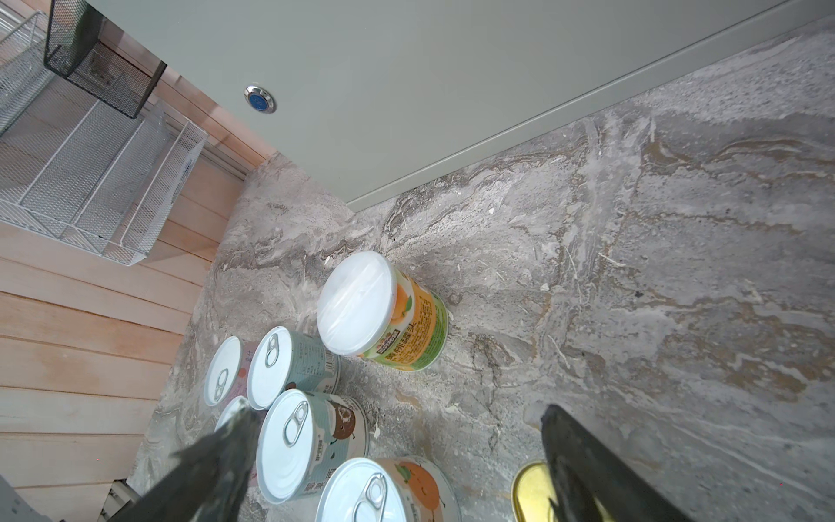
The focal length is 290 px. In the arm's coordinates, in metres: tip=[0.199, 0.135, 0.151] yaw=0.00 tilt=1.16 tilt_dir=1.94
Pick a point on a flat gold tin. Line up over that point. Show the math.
Flat gold tin: pixel (531, 488)
Going straight down, the gripper lands at: (532, 434)
Gap right in the picture ≈ 0.008 m
Gap up in the picture ≈ -0.023 m
Picture right, in the arm's axes = (cos(yaw), sin(yaw)) = (cos(0.00), sin(0.00)) = (1.000, 0.000)
Picture up, in the arm's axes = (-sin(yaw), cos(yaw)) = (0.000, 1.000)
Move = gap right × picture right + gap up × picture up = 0.008 × (1.000, 0.000) + (-0.023) × (0.000, 1.000) = (0.008, -0.023) m
New position = tip + move = (0.199, 0.135) + (0.008, -0.023) = (0.207, 0.112) m
Length of the move = √(0.008² + (-0.023)²) = 0.024 m
Lined up before the move (within 0.02 m)? 0.024 ≥ 0.02, so no
